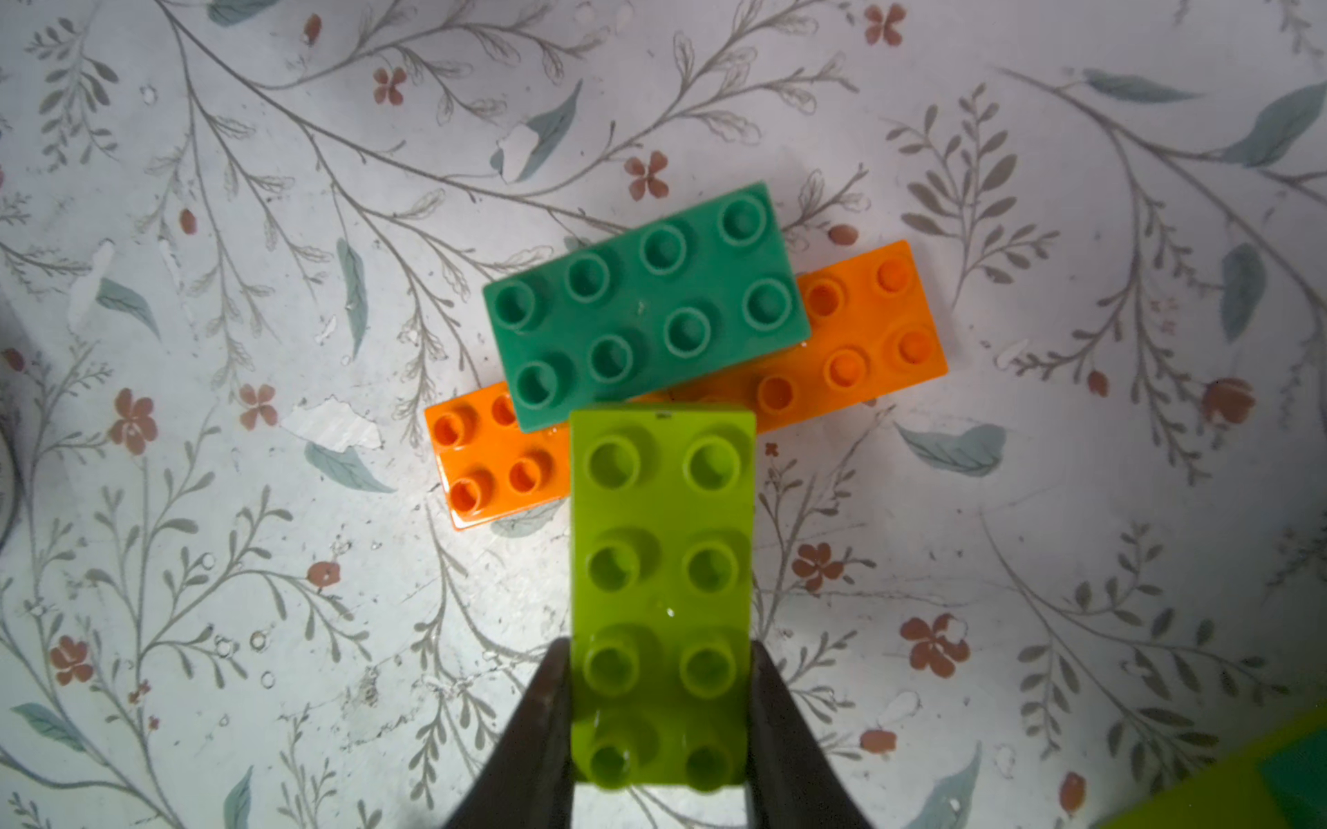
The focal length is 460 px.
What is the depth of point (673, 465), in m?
0.082
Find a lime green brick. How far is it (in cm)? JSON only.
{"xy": [661, 546], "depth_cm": 8.2}
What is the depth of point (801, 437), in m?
0.131
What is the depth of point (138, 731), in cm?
15.2
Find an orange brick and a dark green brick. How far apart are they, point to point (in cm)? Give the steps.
Orange brick: at (861, 344), depth ≈ 11.3 cm
Dark green brick: at (647, 301), depth ≈ 10.3 cm
Offset across the image ≈ 5.2 cm
Depth offset = 11.3 - 10.3 = 1.0 cm
Distance = sqrt(offset across the image^2 + depth offset^2) = sqrt(5.2^2 + 1.0^2) = 5.3 cm
